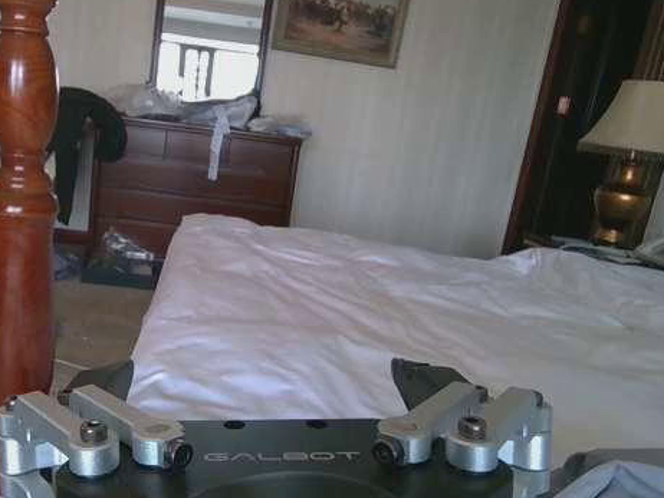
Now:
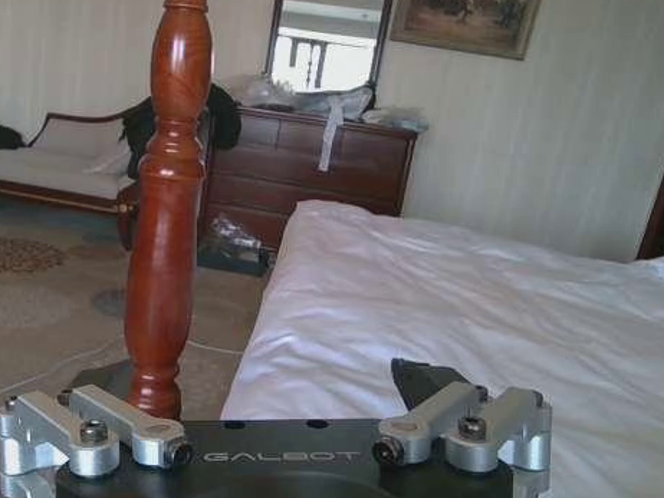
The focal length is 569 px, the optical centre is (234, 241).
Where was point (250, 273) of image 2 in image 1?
[144, 287]
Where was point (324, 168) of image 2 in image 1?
[213, 177]
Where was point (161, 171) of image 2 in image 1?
[7, 208]
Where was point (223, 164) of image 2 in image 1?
[110, 176]
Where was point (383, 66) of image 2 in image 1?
[266, 74]
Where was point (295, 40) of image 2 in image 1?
[183, 47]
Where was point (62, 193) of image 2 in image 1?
out of view
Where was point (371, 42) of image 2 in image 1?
[256, 49]
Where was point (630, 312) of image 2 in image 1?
[492, 310]
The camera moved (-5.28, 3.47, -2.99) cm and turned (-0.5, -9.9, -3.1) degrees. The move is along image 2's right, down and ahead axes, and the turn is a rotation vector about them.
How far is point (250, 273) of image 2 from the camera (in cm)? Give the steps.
Match in image 1: (144, 287)
Lens distortion: small
With the camera's turn undone = (144, 287) rotated by (0.5, 9.9, 3.1) degrees = (241, 279)
Parallax in x = 241 − 250 = -9 px, too small to triangulate
Depth by eye ≈ 316.4 cm
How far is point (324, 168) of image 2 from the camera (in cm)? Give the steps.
Match in image 1: (213, 177)
Lens distortion: small
With the camera's turn undone = (213, 177) rotated by (0.5, 9.9, 3.1) degrees = (315, 173)
Parallax in x = 315 − 324 = -9 px, too small to triangulate
Depth by eye ≈ 323.2 cm
